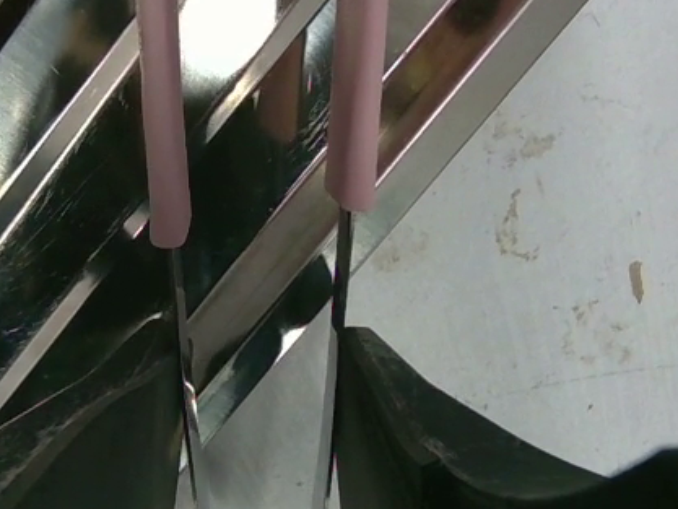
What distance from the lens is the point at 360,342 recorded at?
0.124 metres

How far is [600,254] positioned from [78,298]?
130 mm

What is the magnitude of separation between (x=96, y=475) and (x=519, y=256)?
0.427 feet

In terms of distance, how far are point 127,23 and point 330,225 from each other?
5.9 centimetres

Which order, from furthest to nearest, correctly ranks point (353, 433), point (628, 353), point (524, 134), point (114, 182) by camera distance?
point (628, 353), point (524, 134), point (114, 182), point (353, 433)

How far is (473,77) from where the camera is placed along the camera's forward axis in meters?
0.151

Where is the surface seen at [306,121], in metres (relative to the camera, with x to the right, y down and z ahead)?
(-0.007, -0.029, 0.152)

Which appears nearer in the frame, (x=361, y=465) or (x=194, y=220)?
(x=361, y=465)

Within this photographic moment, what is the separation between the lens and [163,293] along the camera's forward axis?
6.16 inches

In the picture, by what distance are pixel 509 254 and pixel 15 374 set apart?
0.121 m

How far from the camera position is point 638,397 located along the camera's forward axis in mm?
209

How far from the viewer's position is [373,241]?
0.160 m

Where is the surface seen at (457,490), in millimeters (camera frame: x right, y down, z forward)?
(10, 20, 63)

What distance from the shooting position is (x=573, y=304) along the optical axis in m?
0.191

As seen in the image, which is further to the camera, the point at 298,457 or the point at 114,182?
the point at 298,457

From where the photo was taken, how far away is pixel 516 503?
4.4 cm

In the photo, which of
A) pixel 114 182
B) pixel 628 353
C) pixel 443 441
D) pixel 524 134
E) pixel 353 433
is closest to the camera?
pixel 443 441

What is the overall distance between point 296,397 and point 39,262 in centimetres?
7.0

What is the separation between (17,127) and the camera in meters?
0.135

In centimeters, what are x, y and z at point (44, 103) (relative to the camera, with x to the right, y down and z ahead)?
(-5.9, -3.0, 13.5)

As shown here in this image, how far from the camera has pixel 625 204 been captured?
0.604ft

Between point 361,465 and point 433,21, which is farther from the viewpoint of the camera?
point 433,21
